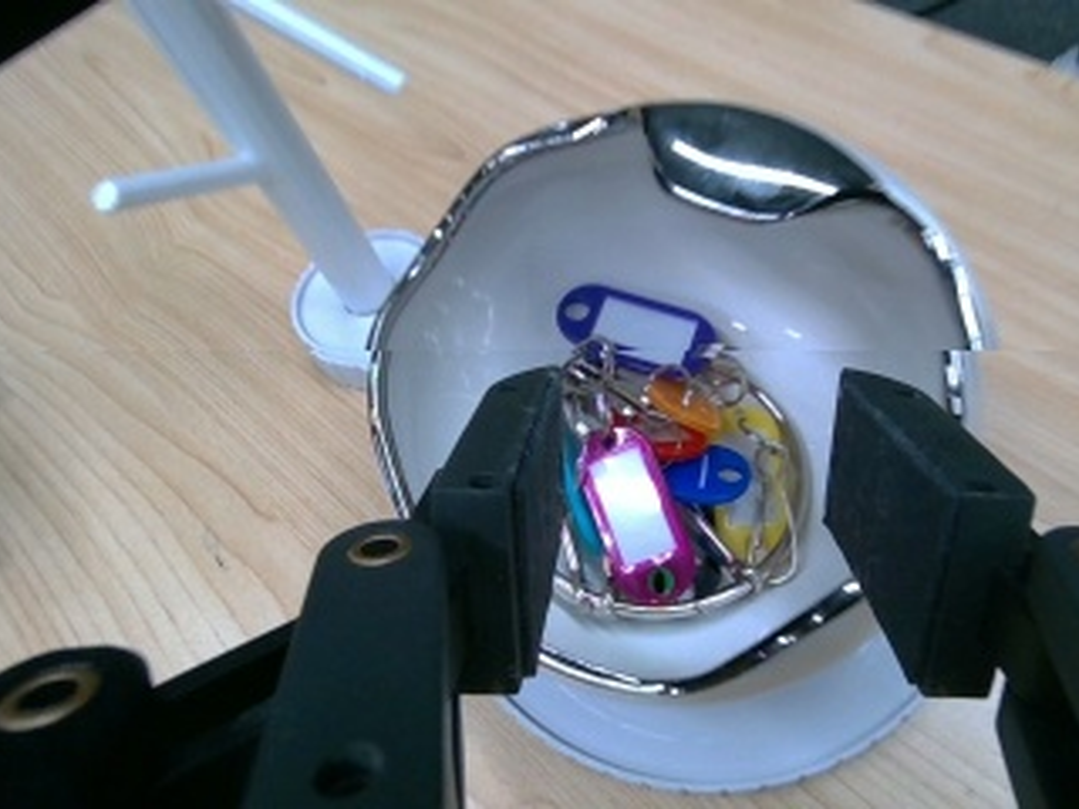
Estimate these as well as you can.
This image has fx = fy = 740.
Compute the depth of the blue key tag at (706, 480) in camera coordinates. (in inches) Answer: ~7.4 in.
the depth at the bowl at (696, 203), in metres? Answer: ~0.140 m.
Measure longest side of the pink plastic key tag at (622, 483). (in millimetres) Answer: ~44 mm.
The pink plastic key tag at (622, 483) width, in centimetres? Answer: ~1.8 cm.
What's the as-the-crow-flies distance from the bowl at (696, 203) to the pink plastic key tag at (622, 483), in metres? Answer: ~0.075 m.
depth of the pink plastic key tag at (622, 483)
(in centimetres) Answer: ~18.4 cm.
